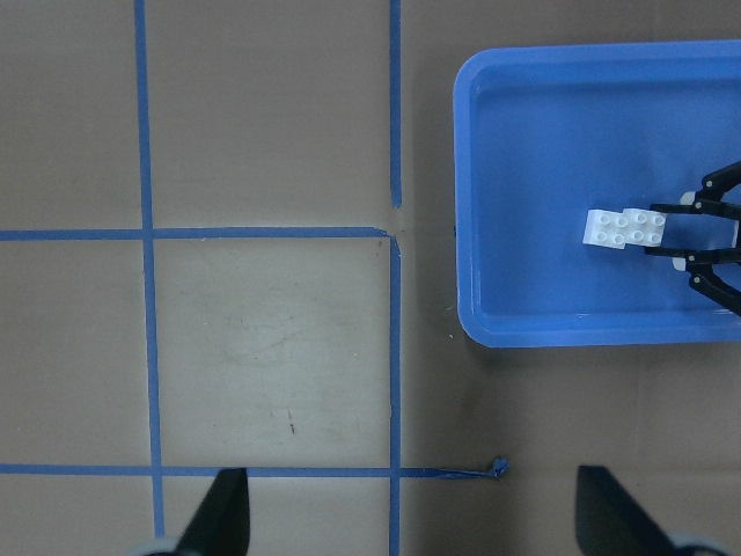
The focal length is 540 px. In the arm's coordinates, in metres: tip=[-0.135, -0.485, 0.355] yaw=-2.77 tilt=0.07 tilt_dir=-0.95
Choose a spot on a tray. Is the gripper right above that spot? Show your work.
Tray: pixel (486, 336)
Where the gripper would land: (396, 323)
Offset right in the image ≈ 0.082 m
Offset up in the image ≈ -0.010 m
Image right, in the arm's axes = (cos(yaw), sin(yaw)) = (cos(-2.77), sin(-2.77)) = (-0.932, -0.363)
Image up, in the arm's axes = (-sin(yaw), cos(yaw)) = (0.363, -0.932)
Move = offset right × image right + offset up × image up = 0.082 × (-0.932, -0.363) + (-0.010) × (0.363, -0.932) = (-0.080, -0.020) m
Target = tip + move = (-0.135, -0.485) + (-0.080, -0.020) = (-0.215, -0.505) m
Distance to move = √((-0.080)² + (-0.020)²) = 0.082 m
Lined up (within 0.02 m)? 0.082 ≥ 0.02, so no
